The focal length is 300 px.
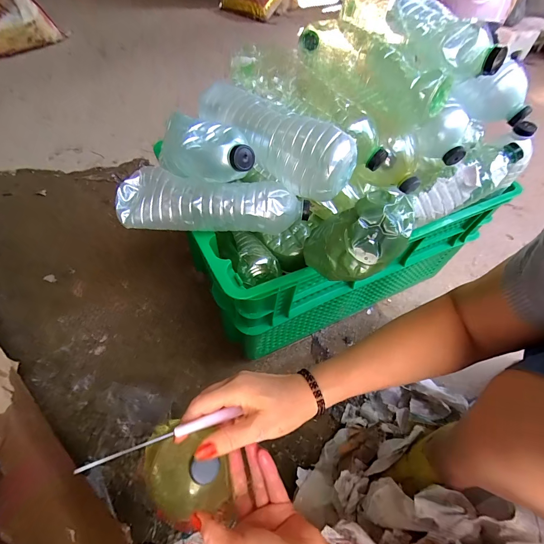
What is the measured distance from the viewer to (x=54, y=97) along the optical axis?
1346 millimetres

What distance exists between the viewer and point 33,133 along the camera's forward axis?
1.161m

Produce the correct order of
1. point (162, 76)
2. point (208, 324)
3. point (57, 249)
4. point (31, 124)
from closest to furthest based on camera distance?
point (208, 324) < point (57, 249) < point (31, 124) < point (162, 76)

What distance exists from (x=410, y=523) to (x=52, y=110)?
171.6 centimetres

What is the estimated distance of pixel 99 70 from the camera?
1.552 m

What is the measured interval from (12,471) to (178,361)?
0.304 m

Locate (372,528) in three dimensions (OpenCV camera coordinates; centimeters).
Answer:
(15.2, 39.0, 45.8)

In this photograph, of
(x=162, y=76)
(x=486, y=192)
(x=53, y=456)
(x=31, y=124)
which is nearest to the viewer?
(x=53, y=456)

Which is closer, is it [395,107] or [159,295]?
[395,107]

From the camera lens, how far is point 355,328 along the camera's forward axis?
745mm

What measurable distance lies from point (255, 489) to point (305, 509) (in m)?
0.225

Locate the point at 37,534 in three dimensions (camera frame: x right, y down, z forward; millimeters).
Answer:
(-283, 317, 363)

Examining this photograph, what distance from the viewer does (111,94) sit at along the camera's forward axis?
4.545 ft

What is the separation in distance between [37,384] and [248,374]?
0.542 metres

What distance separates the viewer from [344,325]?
29.42 inches

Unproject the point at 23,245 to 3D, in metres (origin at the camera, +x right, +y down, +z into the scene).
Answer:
(-0.698, -0.076, 0.847)

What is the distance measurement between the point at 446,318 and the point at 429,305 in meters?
0.036

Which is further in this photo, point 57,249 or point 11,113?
point 11,113

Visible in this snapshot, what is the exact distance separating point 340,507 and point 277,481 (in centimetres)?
25.9

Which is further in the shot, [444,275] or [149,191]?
[444,275]

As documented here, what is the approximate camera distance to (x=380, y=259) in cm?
27.7

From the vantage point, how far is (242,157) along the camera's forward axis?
360mm

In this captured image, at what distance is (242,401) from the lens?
12.45 inches
